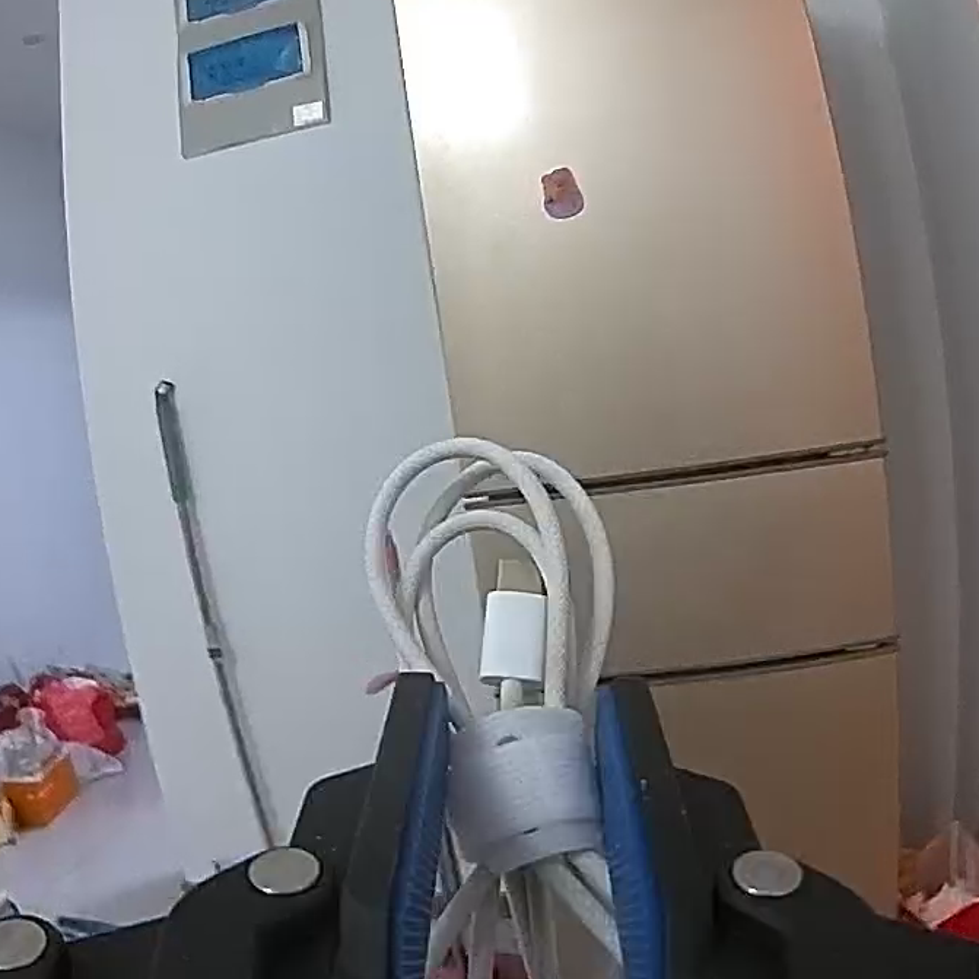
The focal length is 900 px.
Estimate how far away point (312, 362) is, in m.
1.66
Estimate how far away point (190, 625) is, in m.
1.77
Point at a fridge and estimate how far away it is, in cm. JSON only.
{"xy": [645, 270], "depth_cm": 103.8}
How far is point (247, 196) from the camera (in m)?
1.65
